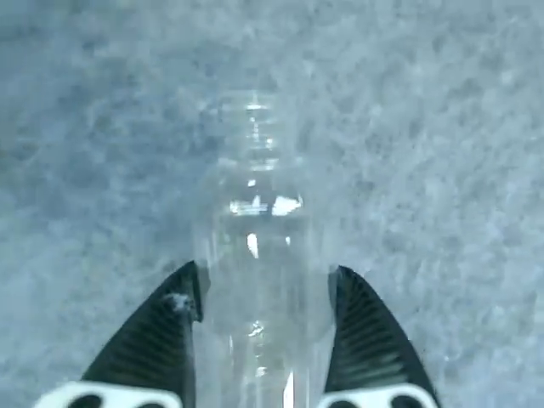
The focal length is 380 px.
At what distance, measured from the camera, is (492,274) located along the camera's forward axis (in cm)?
13.6

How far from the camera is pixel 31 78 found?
117mm

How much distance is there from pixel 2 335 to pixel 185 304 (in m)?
0.09

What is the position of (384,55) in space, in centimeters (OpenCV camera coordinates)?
(3.1, -4.5, 11.7)

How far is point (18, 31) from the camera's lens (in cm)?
11.3

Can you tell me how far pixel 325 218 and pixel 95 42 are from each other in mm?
89

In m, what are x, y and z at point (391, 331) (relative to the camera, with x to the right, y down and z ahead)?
(0.026, 0.030, 0.091)

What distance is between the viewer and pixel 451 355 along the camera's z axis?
147 millimetres

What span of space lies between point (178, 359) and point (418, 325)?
0.09 m

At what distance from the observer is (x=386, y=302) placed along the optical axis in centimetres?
14.0

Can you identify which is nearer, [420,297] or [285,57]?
[285,57]

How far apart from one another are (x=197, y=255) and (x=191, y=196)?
2.1 centimetres

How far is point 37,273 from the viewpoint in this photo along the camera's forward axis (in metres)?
0.14

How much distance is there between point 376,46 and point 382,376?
0.300 feet

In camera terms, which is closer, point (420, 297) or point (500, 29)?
point (500, 29)

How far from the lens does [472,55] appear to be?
11.7 cm

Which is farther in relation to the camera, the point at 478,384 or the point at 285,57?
the point at 478,384

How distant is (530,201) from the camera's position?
0.13m

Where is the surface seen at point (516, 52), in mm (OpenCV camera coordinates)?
(72, -47, 117)

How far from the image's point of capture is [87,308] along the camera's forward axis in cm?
13.9

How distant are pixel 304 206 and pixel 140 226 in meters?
0.06
